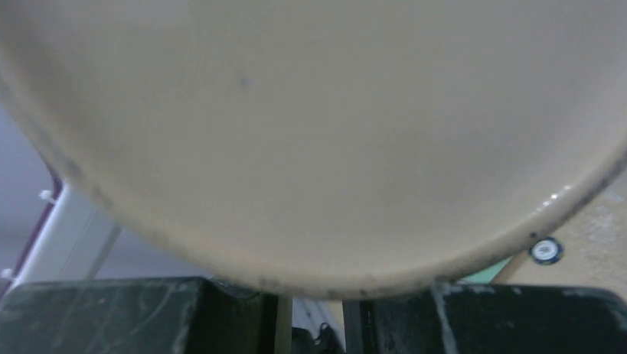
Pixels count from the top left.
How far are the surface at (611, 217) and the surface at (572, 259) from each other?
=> roughly 0.067 metres
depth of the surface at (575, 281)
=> roughly 0.378 metres
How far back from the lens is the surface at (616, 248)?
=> roughly 0.366 metres
